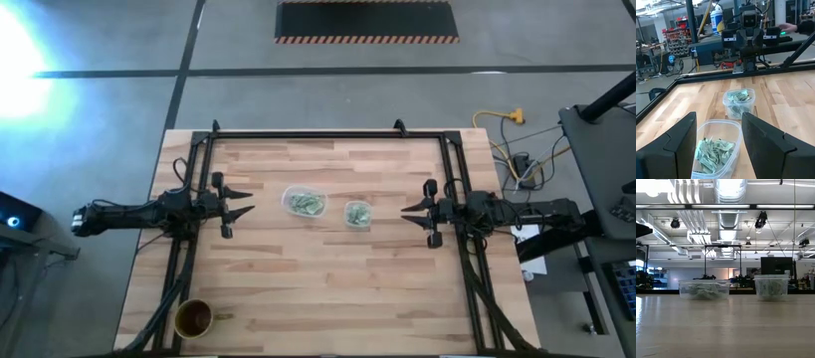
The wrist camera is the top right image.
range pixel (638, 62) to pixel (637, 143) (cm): 354.9
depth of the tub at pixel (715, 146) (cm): 26.9
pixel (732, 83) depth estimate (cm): 55.6
